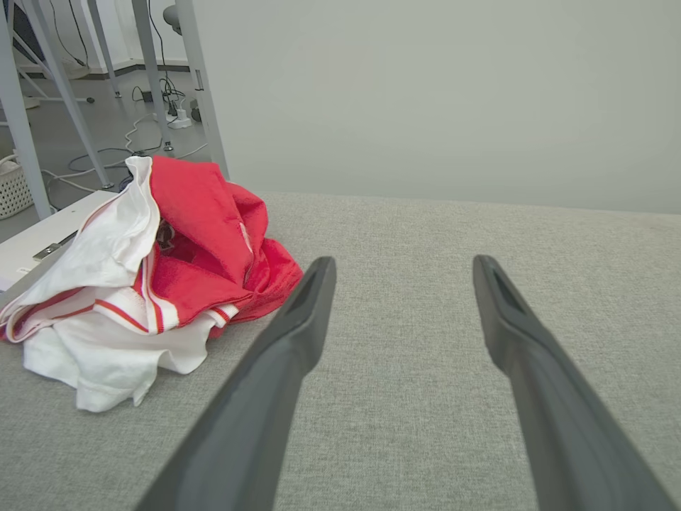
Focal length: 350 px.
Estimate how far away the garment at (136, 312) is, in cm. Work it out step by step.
Real size ≈ 18.3 cm
Edges: (74, 387), (241, 187)
Size in pixels = √((241 − 74)² + (387 − 187)²) = 261 px
Depth = focal length × real size ÷ size in pixels = 350 × 18.3 ÷ 261 = 24.5 cm
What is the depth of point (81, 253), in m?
0.25
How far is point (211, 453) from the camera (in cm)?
5.5
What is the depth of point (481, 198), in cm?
71.0
